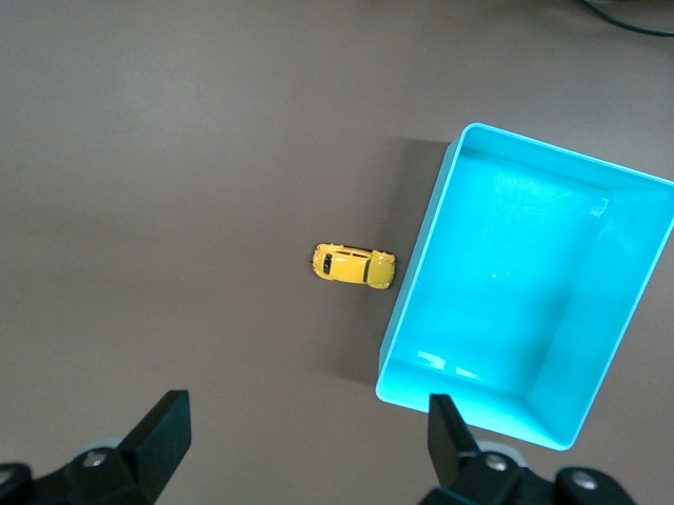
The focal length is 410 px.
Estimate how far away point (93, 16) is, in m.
0.50
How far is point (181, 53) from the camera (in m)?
0.50
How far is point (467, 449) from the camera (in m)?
0.11
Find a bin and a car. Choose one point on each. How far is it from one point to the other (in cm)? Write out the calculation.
Bin: at (528, 306), depth: about 54.5 cm
Car: at (354, 267), depth: about 50.7 cm
Gap in the image plane: about 24.1 cm
Depth gap = 54.5 - 50.7 = 3.8 cm
Distance = sqrt(gap in the image plane^2 + depth gap^2) = sqrt(24.1^2 + 3.8^2) = 24.4 cm
